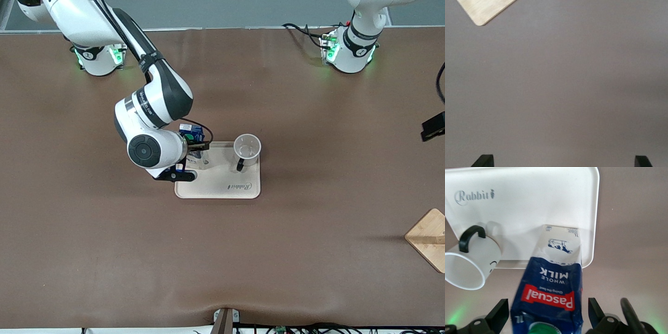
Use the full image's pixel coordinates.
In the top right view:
Input: what's the real distance the surface at (x=497, y=13) to the surface at (x=588, y=8)
Output: ~0.224 m
Input: what depth is the surface at (x=497, y=13) at
Output: Depth: 0.597 m.
Input: In this picture, how far from the camera is the surface at (x=610, y=93)?
Output: It's roughly 0.616 m from the lens.
Input: Range to the surface at (x=620, y=13)?
Output: Depth: 0.563 m.
Input: Give the 3D distance separating the surface at (x=620, y=13) and the surface at (x=610, y=93).
Output: About 0.205 m.
